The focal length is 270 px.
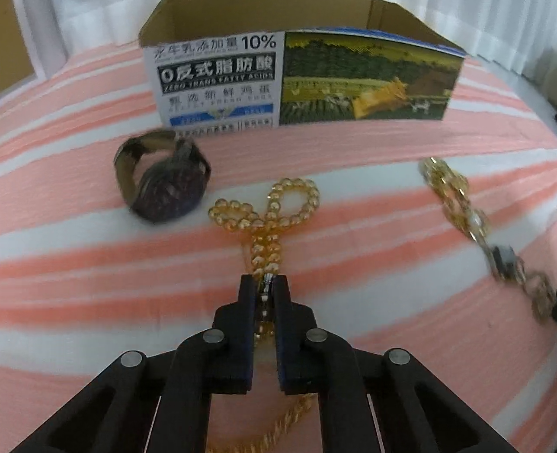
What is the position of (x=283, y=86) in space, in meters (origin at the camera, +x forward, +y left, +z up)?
(0.166, -0.005, 0.096)

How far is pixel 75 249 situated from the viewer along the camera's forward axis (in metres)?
0.128

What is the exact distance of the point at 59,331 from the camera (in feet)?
0.327

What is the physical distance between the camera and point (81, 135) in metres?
0.190

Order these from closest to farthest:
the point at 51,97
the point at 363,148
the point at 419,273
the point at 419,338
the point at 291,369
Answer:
the point at 291,369 < the point at 419,338 < the point at 419,273 < the point at 363,148 < the point at 51,97

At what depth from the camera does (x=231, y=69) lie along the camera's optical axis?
0.146 meters

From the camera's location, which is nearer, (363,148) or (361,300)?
(361,300)

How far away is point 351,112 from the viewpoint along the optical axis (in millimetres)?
200

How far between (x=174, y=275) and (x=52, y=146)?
20.4 cm

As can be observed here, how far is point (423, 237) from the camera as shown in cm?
14.9

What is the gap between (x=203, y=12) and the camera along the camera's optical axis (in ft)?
0.774

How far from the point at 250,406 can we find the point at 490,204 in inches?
8.84

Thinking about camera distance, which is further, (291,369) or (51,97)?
(51,97)

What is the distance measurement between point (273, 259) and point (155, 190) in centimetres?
7.0

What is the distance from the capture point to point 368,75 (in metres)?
0.170

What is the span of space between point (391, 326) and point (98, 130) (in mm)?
271

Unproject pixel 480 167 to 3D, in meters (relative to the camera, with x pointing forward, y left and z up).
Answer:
(0.197, -0.196, 0.053)

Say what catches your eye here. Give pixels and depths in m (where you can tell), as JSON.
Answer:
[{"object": "dark wristwatch", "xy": [160, 184], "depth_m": 0.123}, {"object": "amber bead necklace", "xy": [267, 217]}, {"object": "striped bedspread", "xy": [48, 275], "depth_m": 0.116}, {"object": "open printed cardboard box", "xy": [299, 76], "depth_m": 0.162}]
